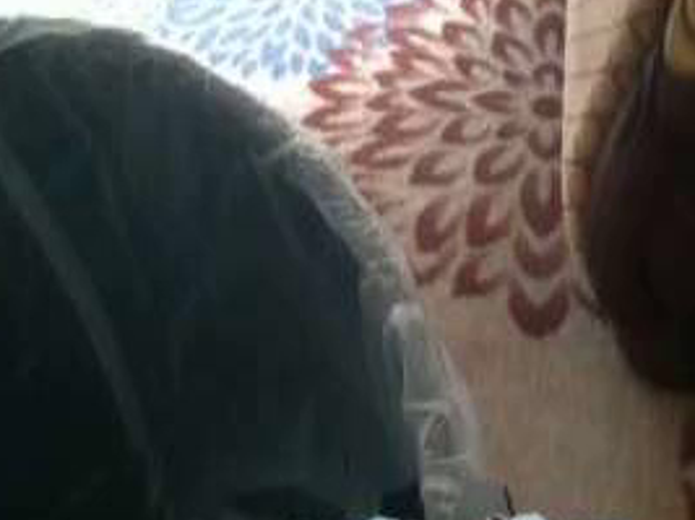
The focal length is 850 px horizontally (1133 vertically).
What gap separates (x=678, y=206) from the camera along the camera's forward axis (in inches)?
23.41

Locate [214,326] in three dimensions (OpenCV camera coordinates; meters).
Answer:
(-0.038, 0.015, 0.251)

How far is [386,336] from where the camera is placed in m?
0.199

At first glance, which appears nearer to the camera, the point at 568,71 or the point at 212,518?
the point at 212,518

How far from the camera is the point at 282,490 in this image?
0.832 ft

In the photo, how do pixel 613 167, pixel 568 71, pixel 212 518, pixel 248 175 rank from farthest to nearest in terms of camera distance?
pixel 568 71 → pixel 613 167 → pixel 212 518 → pixel 248 175

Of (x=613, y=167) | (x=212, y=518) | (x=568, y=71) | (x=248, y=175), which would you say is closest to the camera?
(x=248, y=175)

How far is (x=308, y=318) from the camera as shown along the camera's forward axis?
0.232m

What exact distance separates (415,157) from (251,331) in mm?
679

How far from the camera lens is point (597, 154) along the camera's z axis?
62.3 centimetres

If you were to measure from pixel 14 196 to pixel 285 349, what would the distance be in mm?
86

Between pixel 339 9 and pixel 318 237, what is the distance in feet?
3.077

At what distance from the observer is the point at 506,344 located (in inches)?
28.91

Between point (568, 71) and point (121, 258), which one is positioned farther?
point (568, 71)

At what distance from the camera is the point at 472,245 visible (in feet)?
2.674

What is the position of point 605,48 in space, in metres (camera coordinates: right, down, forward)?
(0.188, -0.116, 0.607)

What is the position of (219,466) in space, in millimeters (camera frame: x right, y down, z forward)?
(-39, 47, 264)

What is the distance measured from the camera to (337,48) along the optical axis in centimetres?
106.1

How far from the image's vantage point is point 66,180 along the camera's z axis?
250 millimetres

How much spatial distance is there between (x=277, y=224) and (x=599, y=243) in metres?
0.468

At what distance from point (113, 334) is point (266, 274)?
57mm

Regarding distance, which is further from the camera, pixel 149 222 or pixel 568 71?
pixel 568 71

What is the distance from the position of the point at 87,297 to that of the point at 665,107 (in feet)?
1.430
